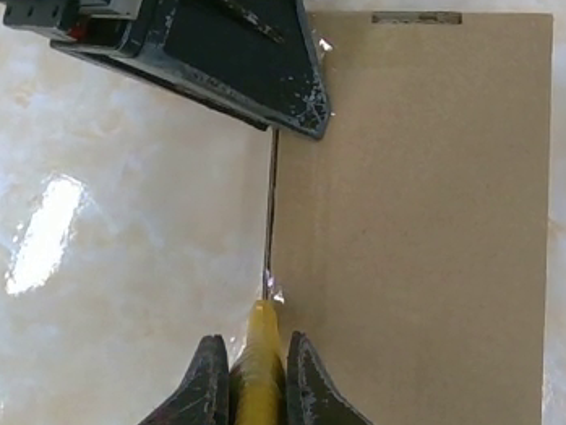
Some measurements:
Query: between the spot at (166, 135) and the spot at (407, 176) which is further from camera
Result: Of the spot at (166, 135) and the spot at (407, 176), the more remote from the camera is the spot at (166, 135).
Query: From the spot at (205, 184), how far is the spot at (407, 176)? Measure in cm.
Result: A straight line from the spot at (205, 184) to the spot at (407, 176) would be 9.5 centimeters long.
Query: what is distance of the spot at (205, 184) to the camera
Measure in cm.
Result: The spot at (205, 184) appears at a camera distance of 27.1 centimeters.
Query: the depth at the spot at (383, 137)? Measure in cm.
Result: The spot at (383, 137) sits 21.6 centimeters from the camera.
